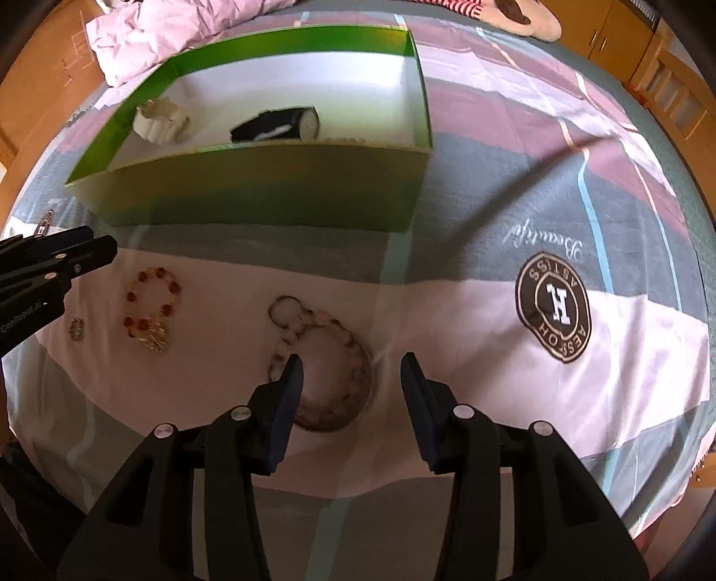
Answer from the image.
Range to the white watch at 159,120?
16.7 centimeters

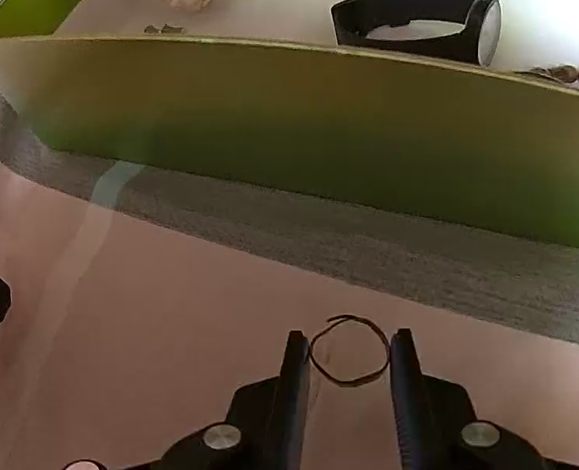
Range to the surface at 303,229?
16.7 centimeters

